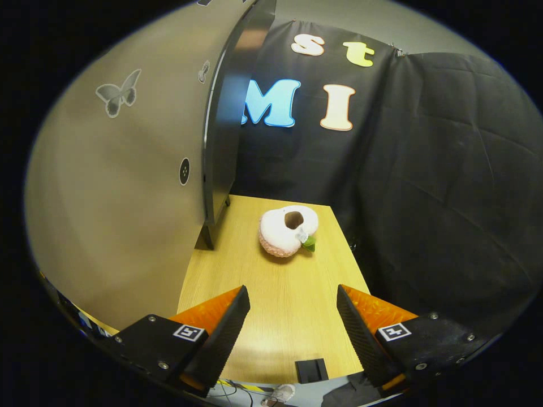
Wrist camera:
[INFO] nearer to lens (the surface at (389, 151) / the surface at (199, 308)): The surface at (199, 308)
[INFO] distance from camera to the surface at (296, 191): 87.1 centimetres
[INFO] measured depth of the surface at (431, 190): 46.6 centimetres
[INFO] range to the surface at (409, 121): 54.7 centimetres
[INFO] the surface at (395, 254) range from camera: 57.7 centimetres
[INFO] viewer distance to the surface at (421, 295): 40.6 centimetres
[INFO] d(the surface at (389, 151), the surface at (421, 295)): 71.5 centimetres
